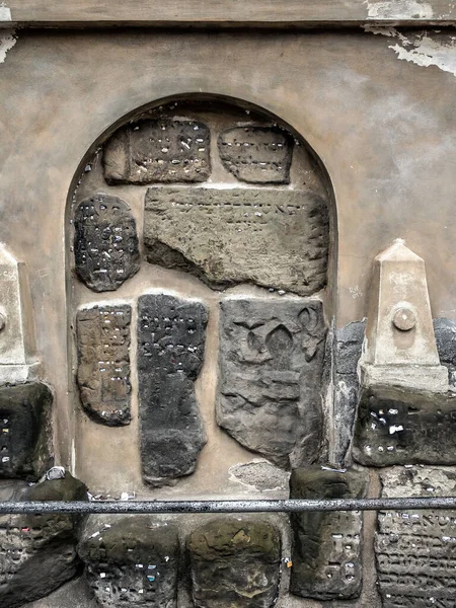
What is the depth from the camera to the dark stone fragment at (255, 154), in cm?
256.2
